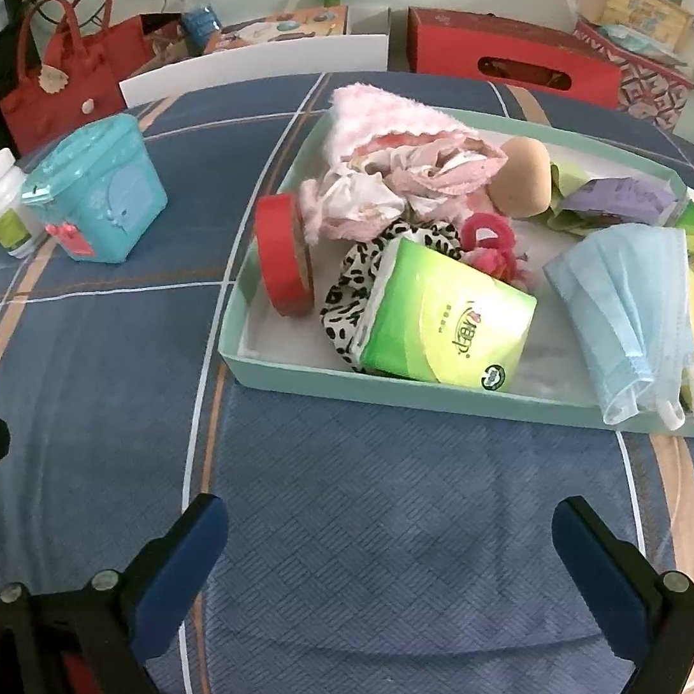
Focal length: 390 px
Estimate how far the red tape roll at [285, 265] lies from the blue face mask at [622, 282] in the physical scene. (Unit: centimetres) ~14.3cm
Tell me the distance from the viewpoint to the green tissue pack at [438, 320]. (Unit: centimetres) ~13.6cm
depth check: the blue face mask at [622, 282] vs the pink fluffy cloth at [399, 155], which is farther the pink fluffy cloth
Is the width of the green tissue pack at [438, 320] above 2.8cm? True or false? true
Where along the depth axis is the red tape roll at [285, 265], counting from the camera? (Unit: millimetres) ~150mm
